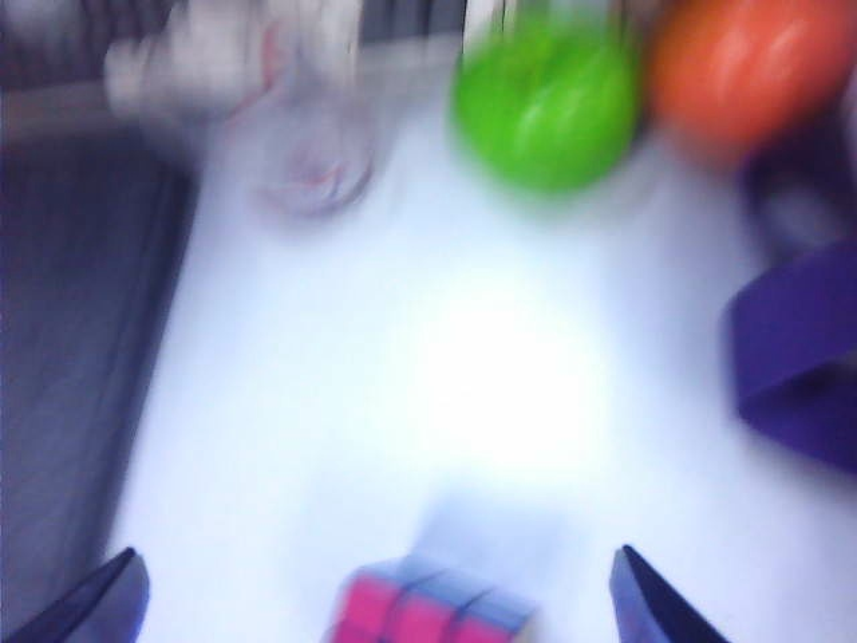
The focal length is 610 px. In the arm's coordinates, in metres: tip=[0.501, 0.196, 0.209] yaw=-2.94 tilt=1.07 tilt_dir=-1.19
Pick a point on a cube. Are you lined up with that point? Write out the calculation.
Cube: pixel (437, 610)
Spot straight below the gripper: (549, 615)
Gap right in the image ≈ -0.028 m
Gap up in the image ≈ 0.000 m
Image right, in the arm's axes = (cos(yaw), sin(yaw)) = (cos(-2.94), sin(-2.94)) = (-0.980, -0.200)
Image up, in the arm's axes = (-sin(yaw), cos(yaw)) = (0.200, -0.980)
Move = gap right × image right + gap up × image up = -0.028 × (-0.980, -0.200) + 0.000 × (0.200, -0.980) = (0.027, 0.006) m
New position = tip + move = (0.501, 0.196) + (0.027, 0.006) = (0.528, 0.202) m
Length of the move = √(0.027² + 0.006²) = 0.028 m
Lined up (within 0.02 m)? 0.028 ≥ 0.02, so no
